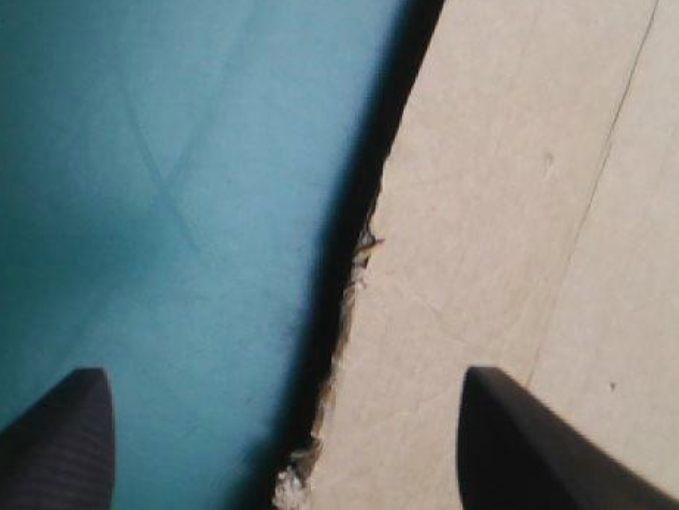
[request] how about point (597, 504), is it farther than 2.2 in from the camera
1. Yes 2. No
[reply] 1. Yes
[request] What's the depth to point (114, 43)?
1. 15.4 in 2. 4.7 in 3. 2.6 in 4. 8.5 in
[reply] 4. 8.5 in
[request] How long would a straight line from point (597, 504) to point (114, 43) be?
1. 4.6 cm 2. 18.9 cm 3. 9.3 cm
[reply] 2. 18.9 cm
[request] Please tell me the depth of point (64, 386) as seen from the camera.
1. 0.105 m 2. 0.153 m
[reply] 1. 0.105 m
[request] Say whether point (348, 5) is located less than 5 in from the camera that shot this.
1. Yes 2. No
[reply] 2. No
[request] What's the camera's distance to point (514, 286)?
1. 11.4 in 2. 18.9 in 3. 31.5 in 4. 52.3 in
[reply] 1. 11.4 in
